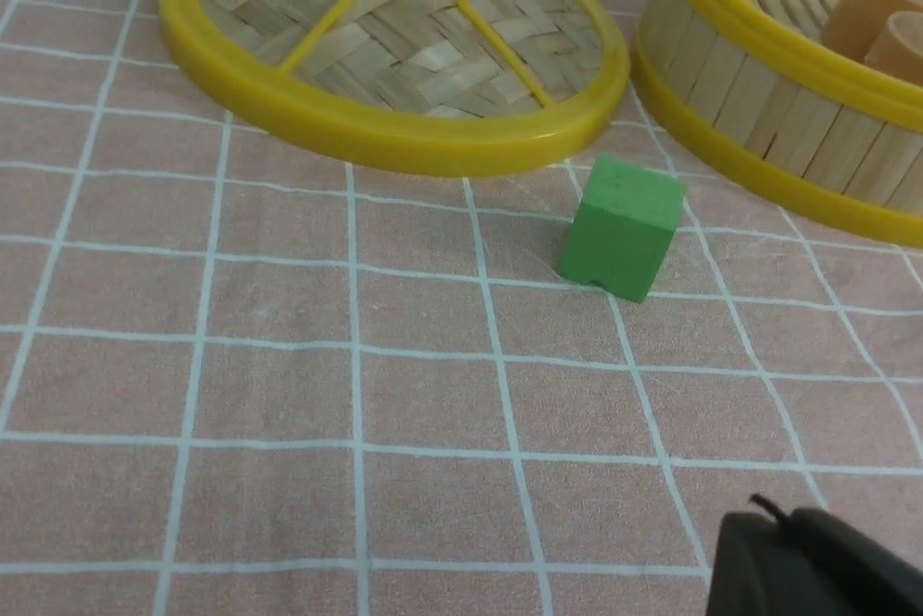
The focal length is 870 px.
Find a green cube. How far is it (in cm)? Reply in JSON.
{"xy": [626, 219], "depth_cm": 30.0}
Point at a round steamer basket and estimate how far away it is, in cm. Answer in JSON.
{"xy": [434, 88], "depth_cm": 35.5}
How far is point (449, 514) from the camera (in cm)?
23.9
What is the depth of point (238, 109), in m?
0.345
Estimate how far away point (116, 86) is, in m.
0.347
